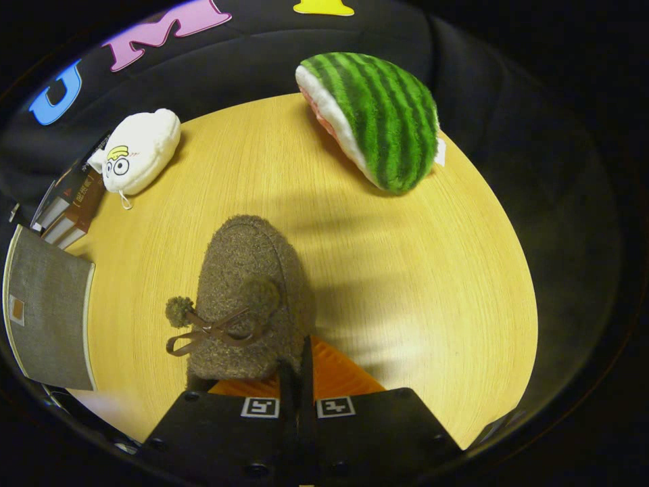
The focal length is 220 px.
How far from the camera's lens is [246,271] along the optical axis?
4.94 inches

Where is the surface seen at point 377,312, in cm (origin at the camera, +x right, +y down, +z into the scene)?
(4.5, 6.4, 17.2)

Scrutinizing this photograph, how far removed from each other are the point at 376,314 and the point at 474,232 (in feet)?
0.473

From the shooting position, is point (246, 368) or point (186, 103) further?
point (186, 103)

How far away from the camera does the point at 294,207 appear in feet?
0.738

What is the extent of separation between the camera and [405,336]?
0.160 meters

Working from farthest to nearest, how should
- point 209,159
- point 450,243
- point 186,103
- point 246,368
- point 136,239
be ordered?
point 186,103 → point 209,159 → point 136,239 → point 450,243 → point 246,368

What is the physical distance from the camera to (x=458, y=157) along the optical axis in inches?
9.61

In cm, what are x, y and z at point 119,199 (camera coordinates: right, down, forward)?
(-38.5, -10.4, 27.8)

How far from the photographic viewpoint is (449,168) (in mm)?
236

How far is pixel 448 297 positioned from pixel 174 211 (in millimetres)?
334

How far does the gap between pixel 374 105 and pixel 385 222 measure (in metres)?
0.131

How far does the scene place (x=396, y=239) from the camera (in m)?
0.200

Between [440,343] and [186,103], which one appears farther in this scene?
[186,103]

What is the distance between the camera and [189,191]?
0.258m

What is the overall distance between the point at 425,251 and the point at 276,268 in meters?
0.137

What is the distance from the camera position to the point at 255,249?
137 mm

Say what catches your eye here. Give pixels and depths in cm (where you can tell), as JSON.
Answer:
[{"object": "brown fuzzy shoe", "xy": [250, 285], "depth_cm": 11.8}, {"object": "watermelon-slice plush", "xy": [377, 116], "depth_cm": 16.8}, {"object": "white plush toy", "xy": [141, 152], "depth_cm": 22.3}, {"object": "grey fabric storage box", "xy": [50, 318]}, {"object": "wooden table", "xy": [401, 270], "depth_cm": 18.6}]
